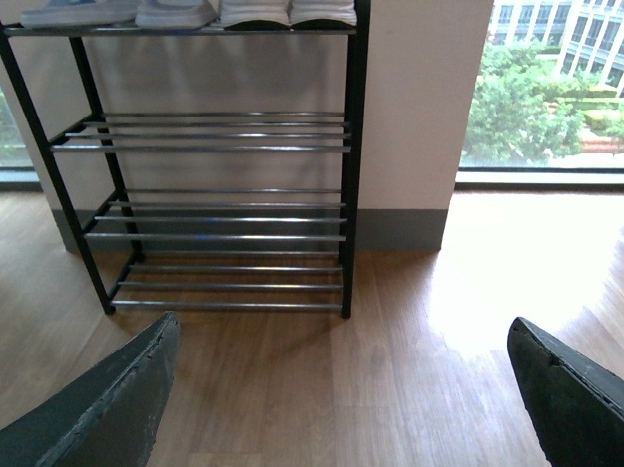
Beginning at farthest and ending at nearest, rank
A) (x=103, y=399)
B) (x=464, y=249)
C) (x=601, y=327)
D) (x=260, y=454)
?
(x=464, y=249) → (x=601, y=327) → (x=260, y=454) → (x=103, y=399)

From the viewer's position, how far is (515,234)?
1074 millimetres

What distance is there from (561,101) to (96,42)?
1271 millimetres

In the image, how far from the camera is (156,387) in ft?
0.280

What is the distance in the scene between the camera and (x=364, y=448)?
1.918 ft

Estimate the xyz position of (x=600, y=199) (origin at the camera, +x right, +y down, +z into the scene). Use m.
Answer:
(0.914, -0.107, 1.245)

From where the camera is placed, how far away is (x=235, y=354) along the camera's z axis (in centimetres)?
73.1

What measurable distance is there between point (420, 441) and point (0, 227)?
1.193m

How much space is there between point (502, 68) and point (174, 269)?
1076 millimetres

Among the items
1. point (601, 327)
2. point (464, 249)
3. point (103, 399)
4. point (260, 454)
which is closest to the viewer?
point (103, 399)

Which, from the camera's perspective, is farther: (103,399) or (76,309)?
(76,309)

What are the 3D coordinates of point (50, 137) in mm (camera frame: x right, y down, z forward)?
(-567, -208, 855)

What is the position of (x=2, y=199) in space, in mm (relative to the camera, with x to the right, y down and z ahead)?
(-974, -107, 1239)

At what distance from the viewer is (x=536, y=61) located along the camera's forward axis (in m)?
1.160

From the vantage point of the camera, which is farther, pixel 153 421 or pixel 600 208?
pixel 600 208

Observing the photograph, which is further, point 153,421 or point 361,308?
point 361,308

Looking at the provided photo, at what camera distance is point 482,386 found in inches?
26.35

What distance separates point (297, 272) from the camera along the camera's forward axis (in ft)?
3.032

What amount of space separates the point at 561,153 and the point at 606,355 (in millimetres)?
815

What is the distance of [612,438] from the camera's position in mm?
68

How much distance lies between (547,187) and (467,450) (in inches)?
39.40

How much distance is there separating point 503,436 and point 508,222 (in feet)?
2.259

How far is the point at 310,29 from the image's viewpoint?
1.747 ft
